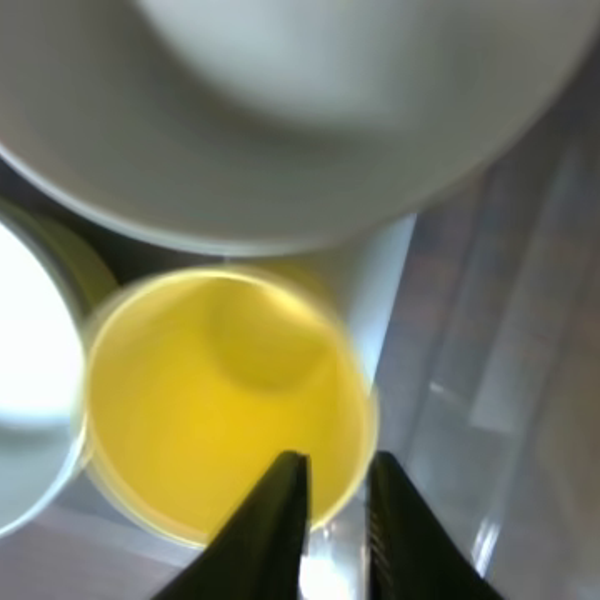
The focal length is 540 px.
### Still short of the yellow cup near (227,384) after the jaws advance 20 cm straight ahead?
no

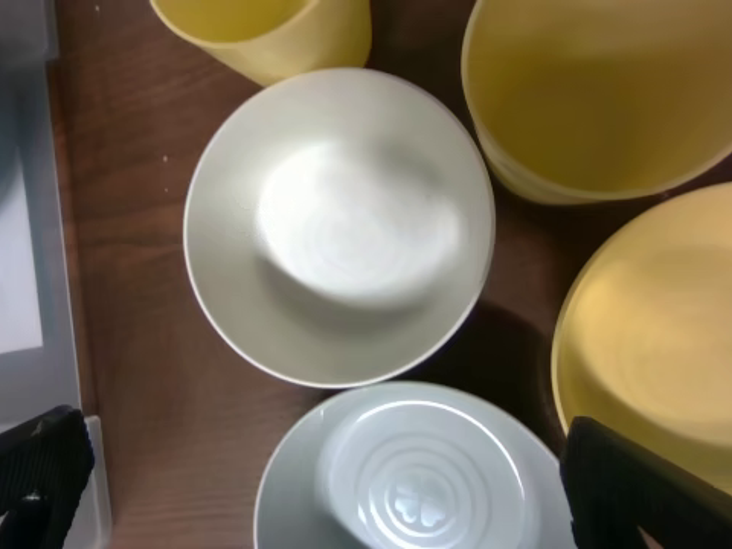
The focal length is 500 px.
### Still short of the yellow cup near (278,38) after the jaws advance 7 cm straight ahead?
yes

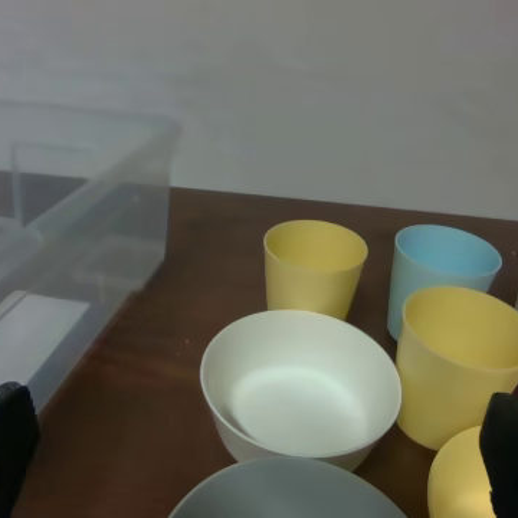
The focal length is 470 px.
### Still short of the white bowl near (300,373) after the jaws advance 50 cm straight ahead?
no

